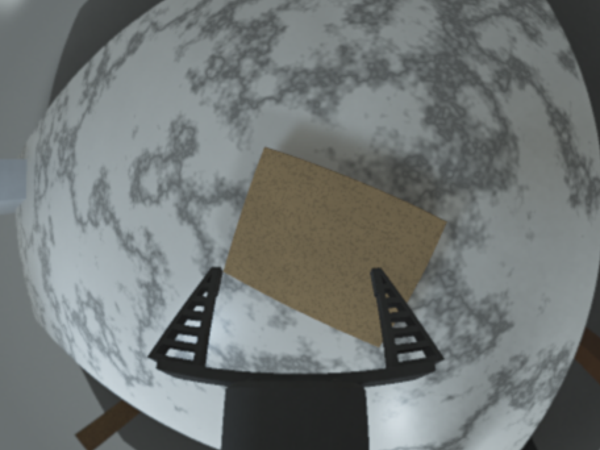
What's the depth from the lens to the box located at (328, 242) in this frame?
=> 19.6 centimeters.
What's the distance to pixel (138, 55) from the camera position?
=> 27.0 centimeters.
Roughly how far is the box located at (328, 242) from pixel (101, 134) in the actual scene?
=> 41.9 centimeters.
